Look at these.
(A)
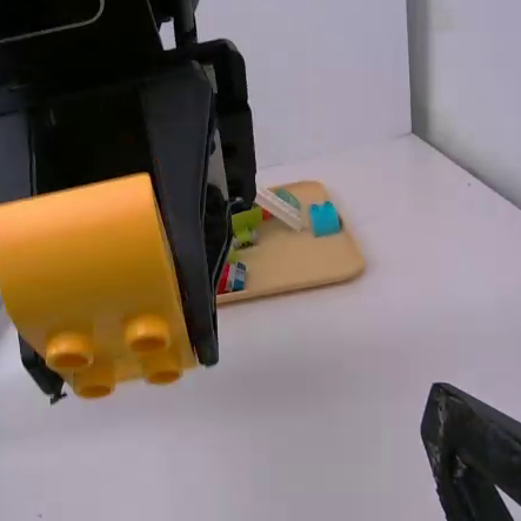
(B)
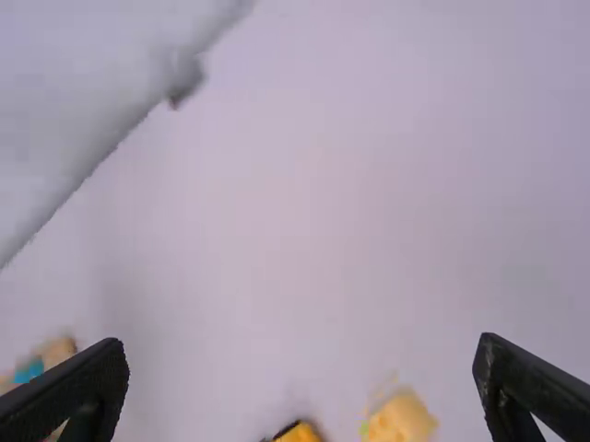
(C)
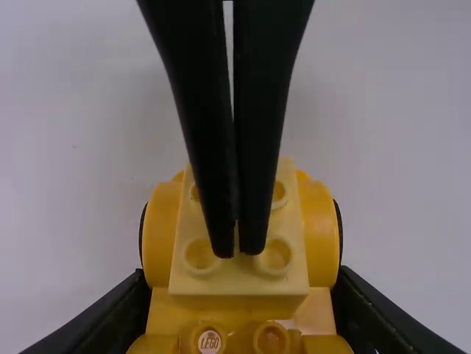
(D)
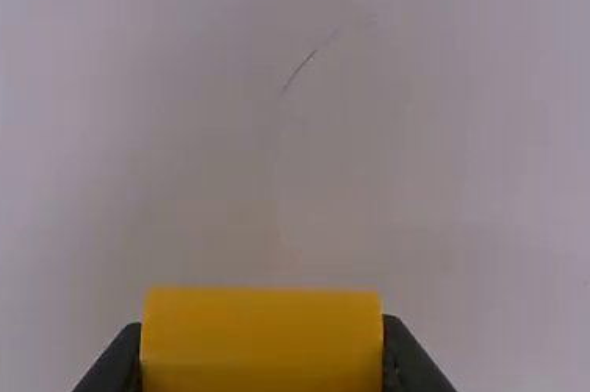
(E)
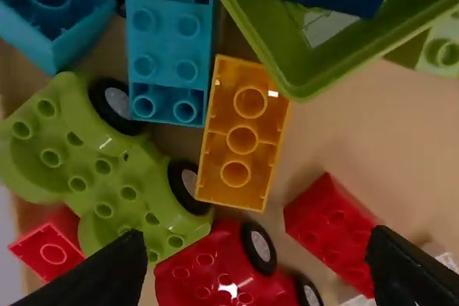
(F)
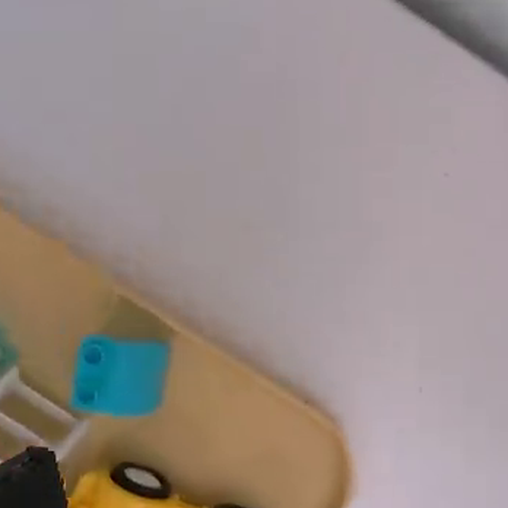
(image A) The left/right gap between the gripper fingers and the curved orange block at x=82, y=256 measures 0.022 m to the left.
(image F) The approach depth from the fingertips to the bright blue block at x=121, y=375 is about 0.131 m.
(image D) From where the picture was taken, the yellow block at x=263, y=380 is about 0.081 m away.
